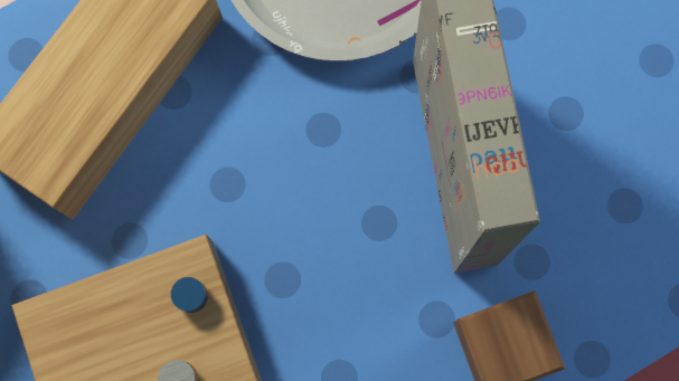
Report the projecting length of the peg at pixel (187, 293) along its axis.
11 millimetres
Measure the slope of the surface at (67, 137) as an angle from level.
0 degrees
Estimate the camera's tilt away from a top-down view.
10 degrees
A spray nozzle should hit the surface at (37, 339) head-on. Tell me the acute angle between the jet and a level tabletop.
90 degrees
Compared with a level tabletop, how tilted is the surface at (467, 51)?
0 degrees
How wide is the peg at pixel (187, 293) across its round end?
13 millimetres
